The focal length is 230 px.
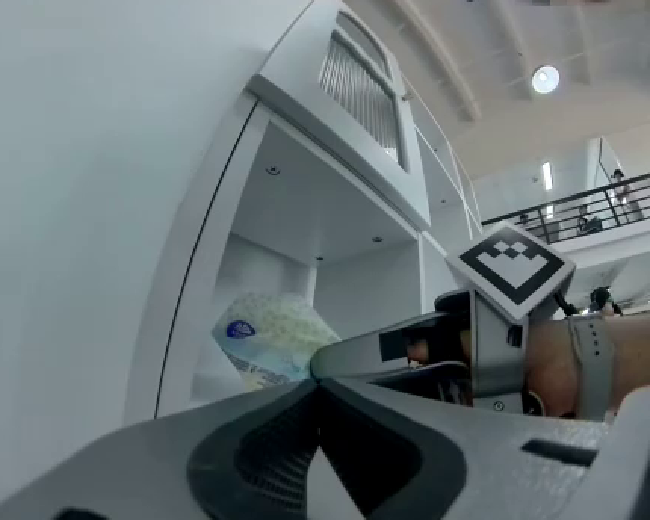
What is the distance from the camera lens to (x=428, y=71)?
10.426 ft

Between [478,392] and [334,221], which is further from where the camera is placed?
[334,221]

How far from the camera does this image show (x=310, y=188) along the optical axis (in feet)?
0.803

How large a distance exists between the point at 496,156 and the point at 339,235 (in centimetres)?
494.1

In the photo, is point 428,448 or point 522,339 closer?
point 428,448

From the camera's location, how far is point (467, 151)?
12.787 ft

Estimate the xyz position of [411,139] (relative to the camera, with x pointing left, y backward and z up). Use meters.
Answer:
(-0.158, -0.377, 0.218)

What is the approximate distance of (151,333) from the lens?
0.088m

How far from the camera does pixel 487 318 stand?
0.365 feet

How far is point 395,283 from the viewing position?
12.92 inches

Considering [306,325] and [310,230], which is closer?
[306,325]

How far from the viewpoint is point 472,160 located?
3.851m

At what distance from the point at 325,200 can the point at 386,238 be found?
0.384 ft

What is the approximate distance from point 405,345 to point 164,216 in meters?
0.163

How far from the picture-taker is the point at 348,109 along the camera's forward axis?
9.81 inches

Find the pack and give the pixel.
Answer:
(266, 333)

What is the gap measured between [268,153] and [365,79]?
27.5 centimetres

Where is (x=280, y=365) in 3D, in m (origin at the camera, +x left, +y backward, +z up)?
(0.034, -0.162, -0.081)
